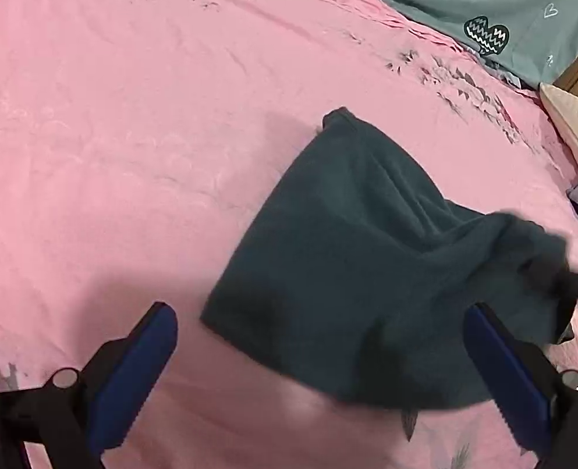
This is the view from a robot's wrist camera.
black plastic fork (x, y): Not visible
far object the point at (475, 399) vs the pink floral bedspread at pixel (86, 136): The pink floral bedspread at pixel (86, 136)
